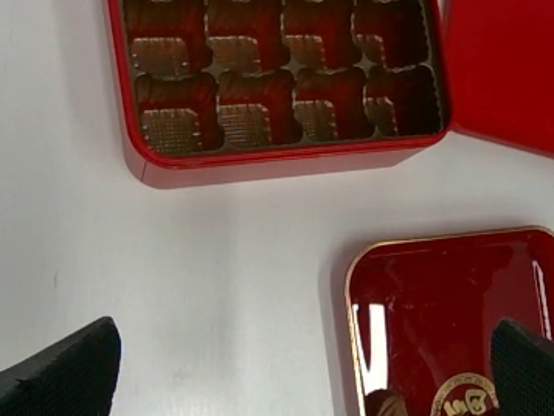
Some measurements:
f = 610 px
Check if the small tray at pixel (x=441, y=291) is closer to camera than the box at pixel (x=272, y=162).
No.
